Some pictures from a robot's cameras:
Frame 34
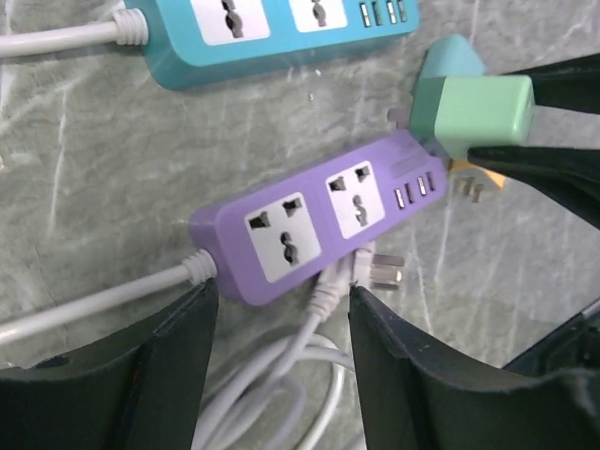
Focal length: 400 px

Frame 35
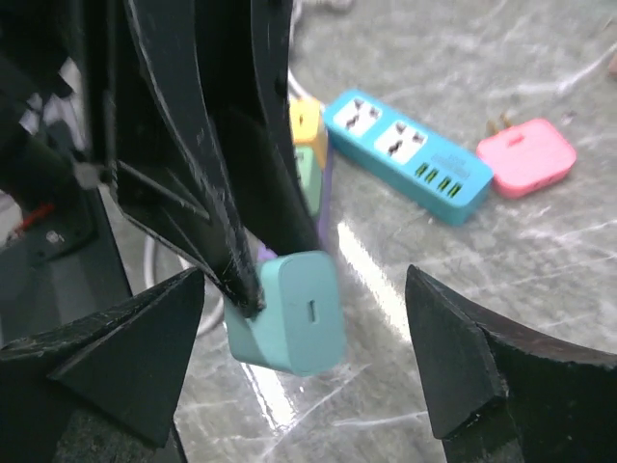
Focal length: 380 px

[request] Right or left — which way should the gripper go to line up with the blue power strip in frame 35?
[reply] right
